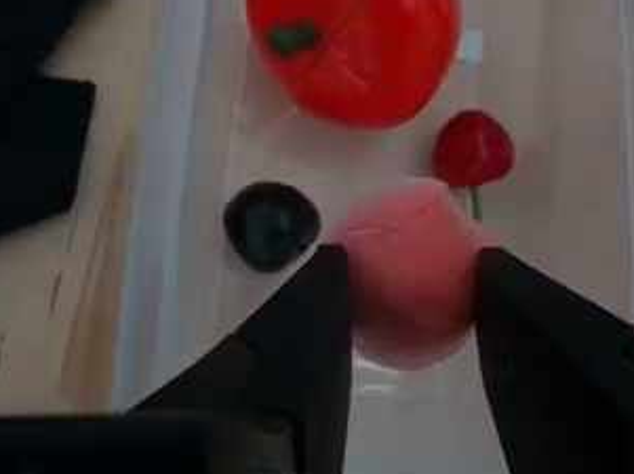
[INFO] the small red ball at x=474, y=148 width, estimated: 23 mm
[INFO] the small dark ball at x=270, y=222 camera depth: 185 mm
